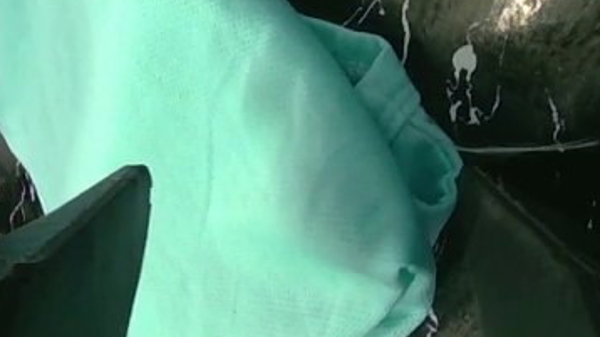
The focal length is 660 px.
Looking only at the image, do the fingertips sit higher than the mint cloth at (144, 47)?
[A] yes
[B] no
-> B
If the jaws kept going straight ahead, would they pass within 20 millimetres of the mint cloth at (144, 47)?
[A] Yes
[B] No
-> B
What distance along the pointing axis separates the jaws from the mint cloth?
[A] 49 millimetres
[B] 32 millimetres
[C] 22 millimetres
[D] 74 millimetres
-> A
